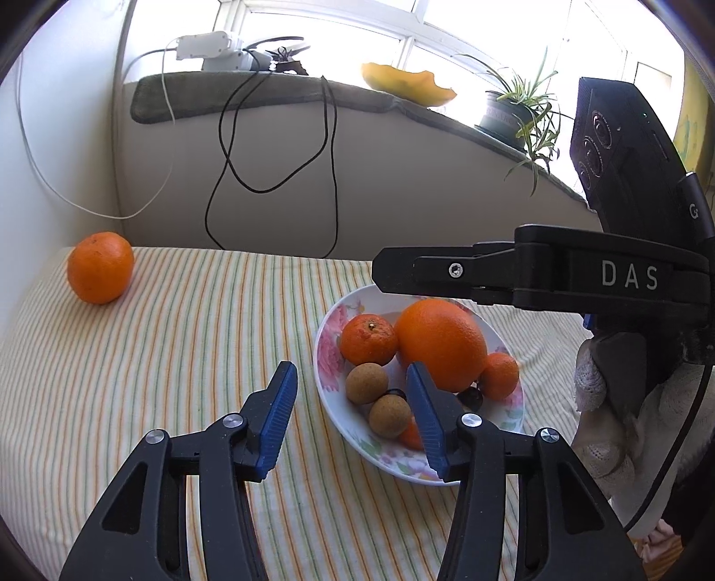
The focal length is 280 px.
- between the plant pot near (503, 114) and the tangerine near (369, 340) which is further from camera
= plant pot
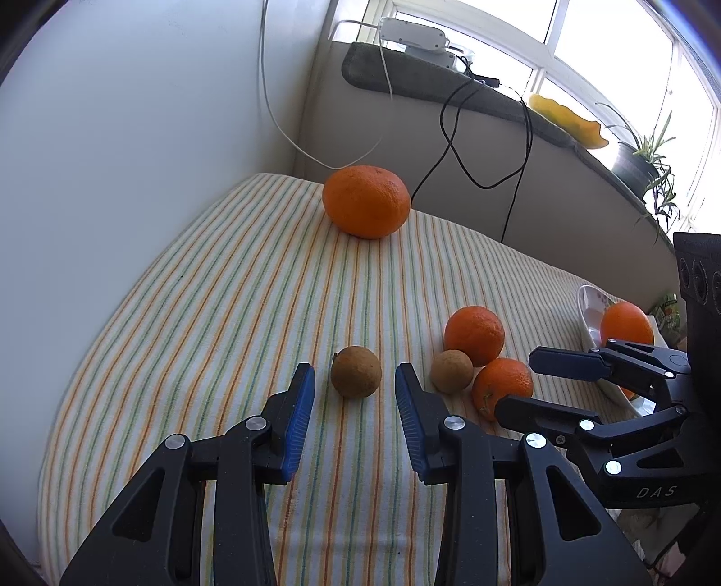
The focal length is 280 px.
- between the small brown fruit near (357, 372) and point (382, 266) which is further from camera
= point (382, 266)
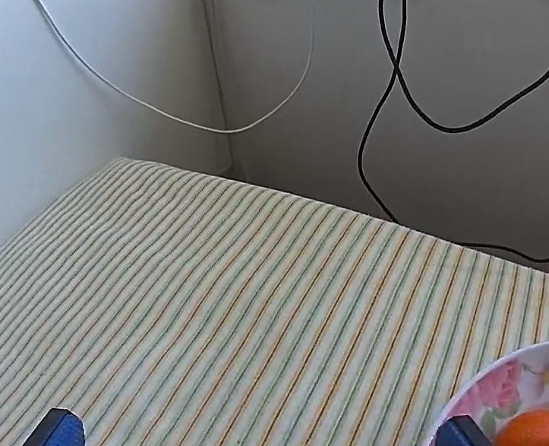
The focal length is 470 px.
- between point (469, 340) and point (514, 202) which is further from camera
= point (514, 202)
